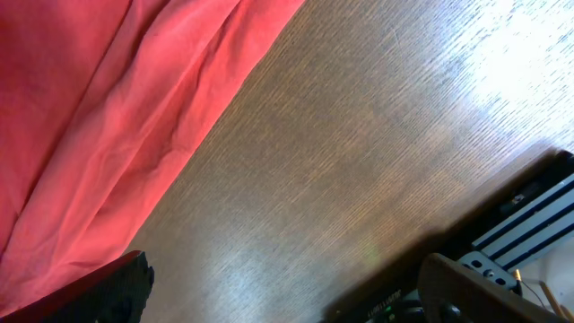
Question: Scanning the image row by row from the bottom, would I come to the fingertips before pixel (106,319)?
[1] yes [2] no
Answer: 2

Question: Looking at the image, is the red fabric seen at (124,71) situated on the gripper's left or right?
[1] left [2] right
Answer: 1

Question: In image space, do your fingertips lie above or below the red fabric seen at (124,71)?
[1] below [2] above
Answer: 1

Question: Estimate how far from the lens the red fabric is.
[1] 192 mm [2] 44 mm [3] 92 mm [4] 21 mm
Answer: 1

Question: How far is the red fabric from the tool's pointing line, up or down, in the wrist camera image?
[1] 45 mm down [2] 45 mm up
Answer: 2

